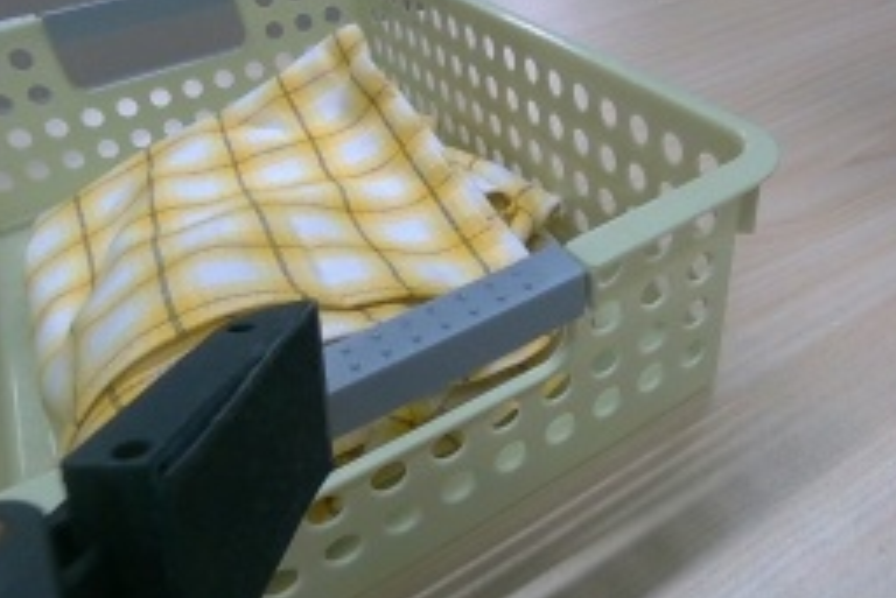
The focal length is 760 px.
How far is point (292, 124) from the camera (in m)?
0.30
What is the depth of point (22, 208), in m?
0.34
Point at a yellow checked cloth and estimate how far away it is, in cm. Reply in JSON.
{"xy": [309, 201], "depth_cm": 24.8}
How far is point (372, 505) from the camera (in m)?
0.17
